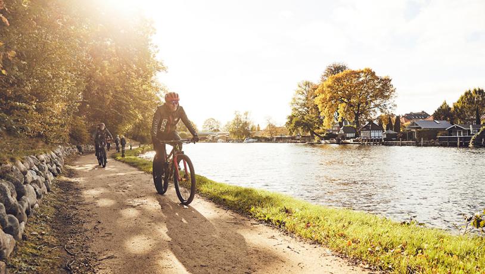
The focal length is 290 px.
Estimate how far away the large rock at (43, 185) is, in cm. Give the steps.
Opposite edges: (41, 176), (44, 194)
True span ≈ 40.7 cm
Span in pixels = √((44 − 41)² + (194 − 176)²) = 18 px
Depth = focal length × true span / span in pixels = 290 × 40.7 / 18 = 655.7 cm
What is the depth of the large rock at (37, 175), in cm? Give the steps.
Opposite edges: (28, 170), (44, 180)
True span ≈ 43.6 cm
Span in pixels = √((44 − 28)² + (180 − 170)²) = 19 px
Depth = focal length × true span / span in pixels = 290 × 43.6 / 19 = 665.5 cm
